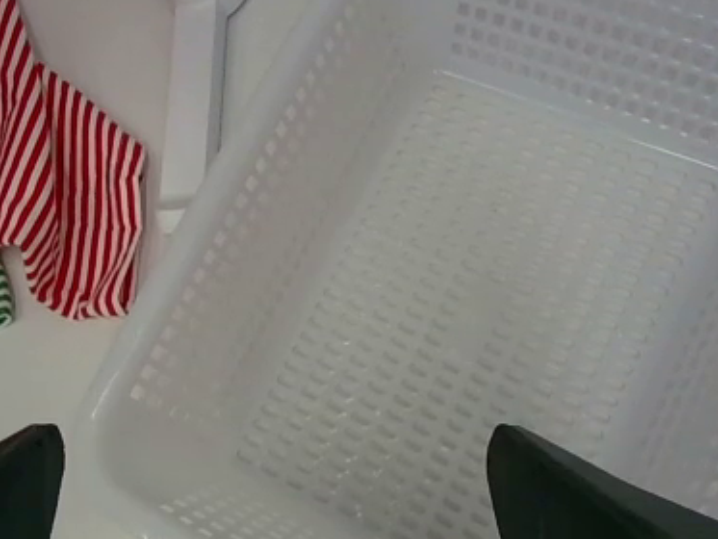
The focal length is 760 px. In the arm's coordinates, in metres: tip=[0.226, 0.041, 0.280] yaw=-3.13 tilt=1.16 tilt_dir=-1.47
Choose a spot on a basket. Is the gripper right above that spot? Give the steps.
Basket: at (549, 179)
Going straight down, the gripper lands at: (382, 519)
Gap right in the image ~ 0.104 m
Gap up in the image ~ 0.186 m
Image right, in the arm's axes = (cos(yaw), sin(yaw)) = (cos(-3.13), sin(-3.13)) = (-1.000, -0.012)
Image up, in the arm's axes = (-sin(yaw), cos(yaw)) = (0.012, -1.000)
Move = gap right * image right + gap up * image up = 0.104 * (-1.000, -0.012) + 0.186 * (0.012, -1.000) = (-0.102, -0.187) m
New position = tip + move = (0.226, 0.041) + (-0.102, -0.187) = (0.124, -0.146) m
Length of the move = sqrt((-0.102)**2 + (-0.187)**2) = 0.213 m
Lined up (within 0.02 m)? 0.213 >= 0.02, so no
